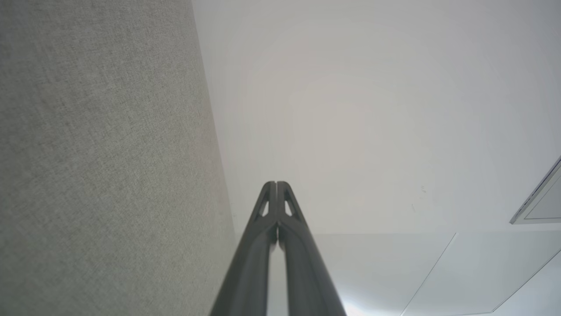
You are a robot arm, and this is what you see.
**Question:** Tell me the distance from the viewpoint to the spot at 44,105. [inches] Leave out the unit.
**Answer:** 4.6

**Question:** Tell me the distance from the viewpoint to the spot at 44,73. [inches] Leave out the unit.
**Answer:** 4.6

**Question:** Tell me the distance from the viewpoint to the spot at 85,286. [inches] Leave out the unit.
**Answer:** 5.7

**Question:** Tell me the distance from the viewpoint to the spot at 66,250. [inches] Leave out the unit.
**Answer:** 5.2

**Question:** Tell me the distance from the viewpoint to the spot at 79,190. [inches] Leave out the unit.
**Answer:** 5.5

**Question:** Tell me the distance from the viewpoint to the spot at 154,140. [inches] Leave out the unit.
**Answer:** 8.5

